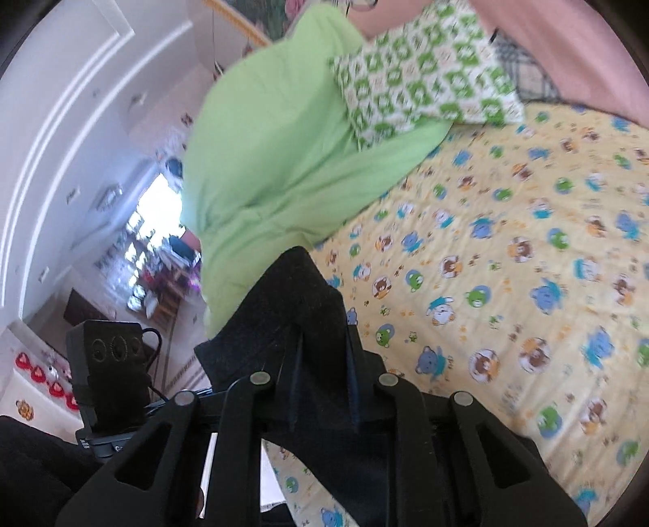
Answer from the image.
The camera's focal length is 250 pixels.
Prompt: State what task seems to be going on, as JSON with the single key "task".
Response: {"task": "handling a piece of dark fabric over a bed"}

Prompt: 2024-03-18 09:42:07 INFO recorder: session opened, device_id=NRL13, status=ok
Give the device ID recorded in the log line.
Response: The device ID is NRL13.

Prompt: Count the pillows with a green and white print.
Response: Just one.

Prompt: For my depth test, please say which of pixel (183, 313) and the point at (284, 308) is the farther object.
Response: Ranking pixel (183, 313) and the point at (284, 308) by depth, the farther comes out as pixel (183, 313).

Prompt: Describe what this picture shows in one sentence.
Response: A black gripper holds a piece of dark fabric over a bed with a cartoon-animal-print sheet, a plain green cover and a patterned pillow, with a bright window in the background.

